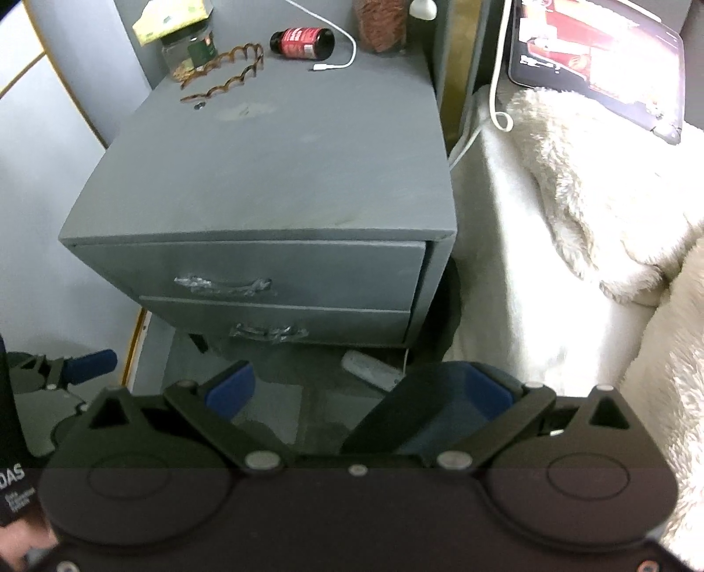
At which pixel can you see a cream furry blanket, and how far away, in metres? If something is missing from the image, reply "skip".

column 594, row 184, 0.238 meters

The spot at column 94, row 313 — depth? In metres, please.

0.515 meters

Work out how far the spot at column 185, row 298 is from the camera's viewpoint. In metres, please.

0.459 meters

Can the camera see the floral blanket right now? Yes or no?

no

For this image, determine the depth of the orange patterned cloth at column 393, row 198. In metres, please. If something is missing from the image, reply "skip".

skip

